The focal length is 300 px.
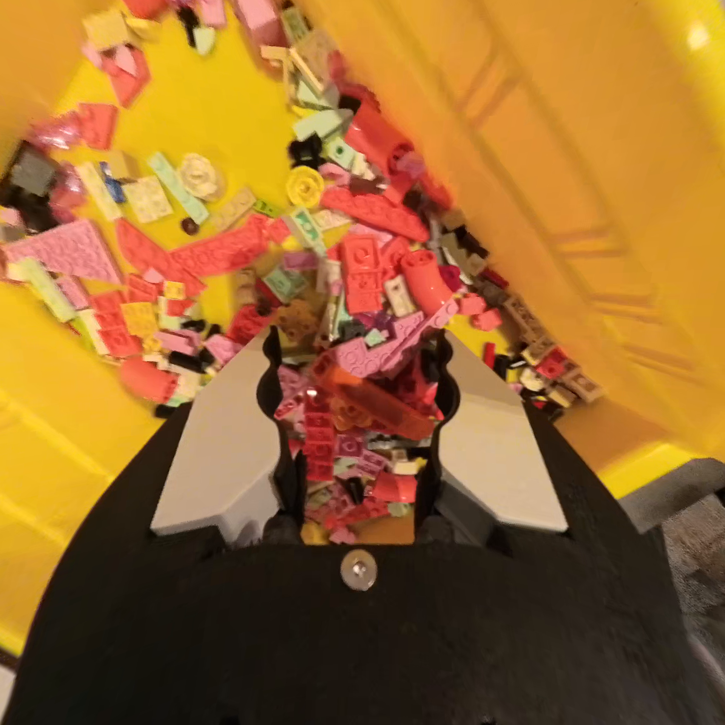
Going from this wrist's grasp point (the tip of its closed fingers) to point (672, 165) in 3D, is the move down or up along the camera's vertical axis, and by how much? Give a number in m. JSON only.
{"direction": "up", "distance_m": 0.020}

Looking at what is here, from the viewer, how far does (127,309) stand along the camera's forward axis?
15.2cm

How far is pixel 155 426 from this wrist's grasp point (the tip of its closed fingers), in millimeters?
123

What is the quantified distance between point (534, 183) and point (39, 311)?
0.738ft

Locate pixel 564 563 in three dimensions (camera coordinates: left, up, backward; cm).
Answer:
(-3.6, -3.6, -5.5)

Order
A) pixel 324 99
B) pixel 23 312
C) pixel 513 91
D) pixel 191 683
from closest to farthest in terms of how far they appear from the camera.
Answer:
pixel 191 683, pixel 513 91, pixel 324 99, pixel 23 312

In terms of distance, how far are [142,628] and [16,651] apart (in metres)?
0.102

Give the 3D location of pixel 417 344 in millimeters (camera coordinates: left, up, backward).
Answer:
(-26, 8, -146)

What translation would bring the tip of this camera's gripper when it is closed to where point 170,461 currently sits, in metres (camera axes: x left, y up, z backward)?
(0.046, -0.039, 0.080)

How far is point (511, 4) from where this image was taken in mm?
56

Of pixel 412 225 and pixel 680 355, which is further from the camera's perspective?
pixel 412 225

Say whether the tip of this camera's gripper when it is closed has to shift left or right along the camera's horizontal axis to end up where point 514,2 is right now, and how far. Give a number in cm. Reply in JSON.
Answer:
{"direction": "right", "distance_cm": 2.7}

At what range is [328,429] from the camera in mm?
163

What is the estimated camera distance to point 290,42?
116 millimetres

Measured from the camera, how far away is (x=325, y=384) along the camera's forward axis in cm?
14.7

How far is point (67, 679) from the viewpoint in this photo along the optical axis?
42 millimetres

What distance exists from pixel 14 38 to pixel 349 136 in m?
0.122

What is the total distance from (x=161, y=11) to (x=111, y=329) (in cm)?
13.6

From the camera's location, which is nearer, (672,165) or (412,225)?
(672,165)

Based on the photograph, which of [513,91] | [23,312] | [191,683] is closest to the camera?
[191,683]

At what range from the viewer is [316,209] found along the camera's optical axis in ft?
0.448

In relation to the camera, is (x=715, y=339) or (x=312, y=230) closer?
(x=715, y=339)

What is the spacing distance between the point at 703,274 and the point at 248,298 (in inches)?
6.02

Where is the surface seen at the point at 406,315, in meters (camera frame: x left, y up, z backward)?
(-0.020, 0.022, -0.140)

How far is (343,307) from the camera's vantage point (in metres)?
0.141

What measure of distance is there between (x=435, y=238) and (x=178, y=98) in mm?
124

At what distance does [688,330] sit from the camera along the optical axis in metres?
0.077
